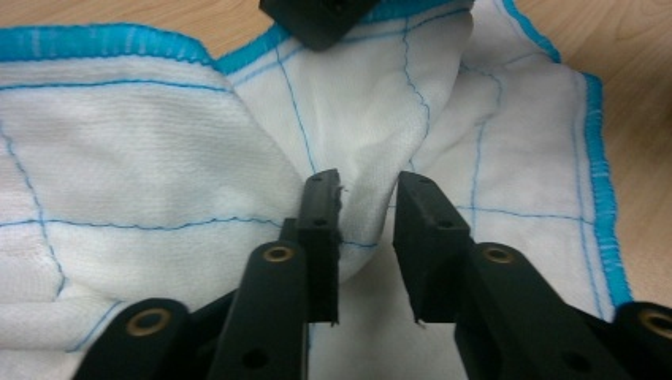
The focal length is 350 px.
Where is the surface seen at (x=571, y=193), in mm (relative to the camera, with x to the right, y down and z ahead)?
(89, 1, 130)

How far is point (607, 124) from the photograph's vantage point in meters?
0.15

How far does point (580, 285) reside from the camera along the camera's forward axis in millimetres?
112

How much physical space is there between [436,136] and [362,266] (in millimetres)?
67

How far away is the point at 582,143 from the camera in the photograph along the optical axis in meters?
0.14

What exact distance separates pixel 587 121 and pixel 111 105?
0.19 metres

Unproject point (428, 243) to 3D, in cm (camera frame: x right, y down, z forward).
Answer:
(2.0, 1.1, 7.5)

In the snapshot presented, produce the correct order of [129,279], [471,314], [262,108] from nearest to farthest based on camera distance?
[471,314], [129,279], [262,108]

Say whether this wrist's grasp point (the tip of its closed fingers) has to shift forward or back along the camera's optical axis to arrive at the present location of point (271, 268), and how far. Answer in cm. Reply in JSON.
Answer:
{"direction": "back", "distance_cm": 4.5}

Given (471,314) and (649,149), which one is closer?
(471,314)

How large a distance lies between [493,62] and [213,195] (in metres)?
0.15

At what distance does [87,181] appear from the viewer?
10.6 centimetres

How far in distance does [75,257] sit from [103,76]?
0.193 feet

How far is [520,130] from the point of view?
0.15m

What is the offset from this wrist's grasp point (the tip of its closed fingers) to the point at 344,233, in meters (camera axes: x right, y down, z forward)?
(-0.007, 0.005, -0.013)

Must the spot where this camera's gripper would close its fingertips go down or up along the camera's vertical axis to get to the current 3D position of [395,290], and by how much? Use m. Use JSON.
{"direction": "down", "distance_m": 0.022}

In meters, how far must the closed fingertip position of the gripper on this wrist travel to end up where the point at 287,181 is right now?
0.03

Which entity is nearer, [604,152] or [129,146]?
[129,146]

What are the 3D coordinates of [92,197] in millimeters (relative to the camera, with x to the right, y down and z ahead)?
(-76, 2, 107)

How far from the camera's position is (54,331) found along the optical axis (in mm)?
94

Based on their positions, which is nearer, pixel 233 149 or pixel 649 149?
pixel 233 149

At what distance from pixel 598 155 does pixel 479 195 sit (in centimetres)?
5.4

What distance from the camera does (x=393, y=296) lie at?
10.9 cm

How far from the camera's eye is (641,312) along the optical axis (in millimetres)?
60

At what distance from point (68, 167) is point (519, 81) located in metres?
0.18

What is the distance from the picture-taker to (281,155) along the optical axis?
116mm

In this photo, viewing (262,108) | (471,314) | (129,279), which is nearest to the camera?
(471,314)
